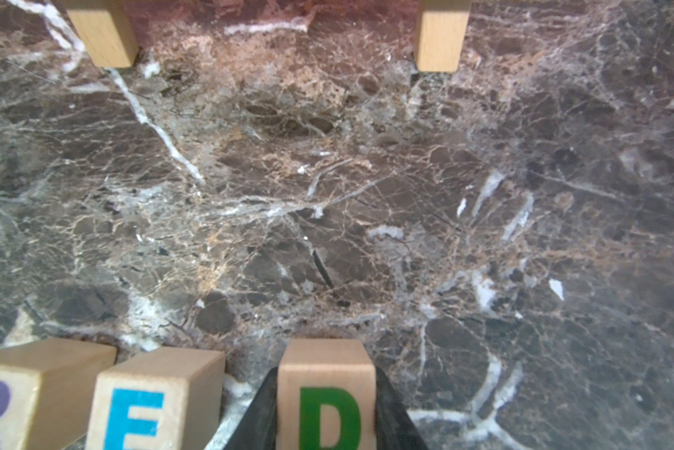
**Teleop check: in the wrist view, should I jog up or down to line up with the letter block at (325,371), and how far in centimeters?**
According to the wrist camera, the letter block at (325,371) sits relative to the claw's center line at 1.9 cm up.

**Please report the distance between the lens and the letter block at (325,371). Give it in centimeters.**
The camera sees the letter block at (325,371) at a depth of 7.5 cm.

